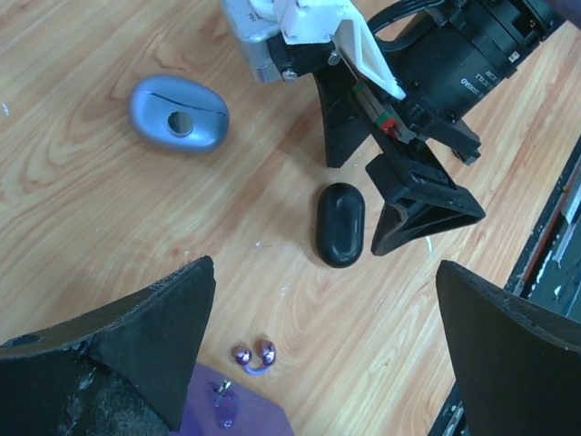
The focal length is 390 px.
1. I want the depth gap: how far behind the grey case at pixel (178, 113) is pixel (310, 209)?
2.3 inches.
2. How much deeper does pixel (554, 170) sit in the image than pixel (312, 44)?
10.7 inches.
3. Please tell me the depth of pixel (37, 107) as seen from the camera.
10.0 inches.
4. Estimate the camera's range to pixel (573, 101).
17.3 inches.
